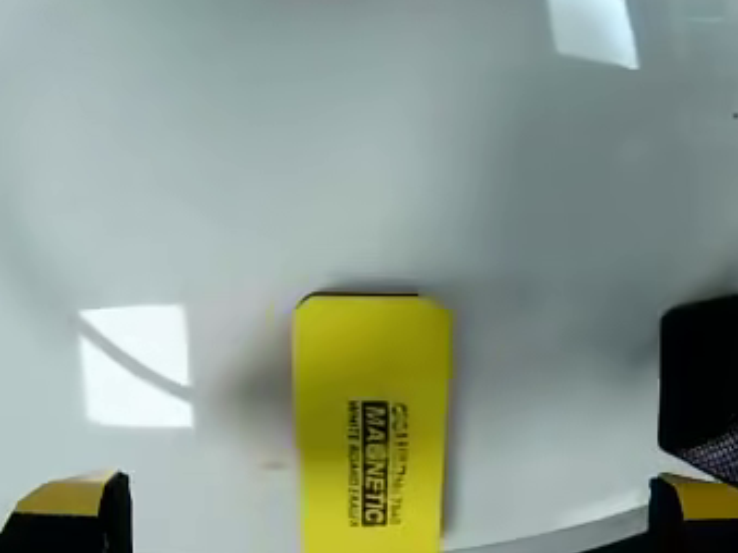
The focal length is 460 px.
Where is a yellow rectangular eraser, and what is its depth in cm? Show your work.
Pixel: (371, 355)
Endpoints: (299, 444), (445, 444)
Apparent span = 445 - 299 = 146 px
Real span: about 4.7 cm
Distance = focal length * real span / apparent span = 460 * 4.7 / 146 = 14.8 cm
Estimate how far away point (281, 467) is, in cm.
16.2
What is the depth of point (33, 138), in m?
0.142
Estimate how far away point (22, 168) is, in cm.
14.2
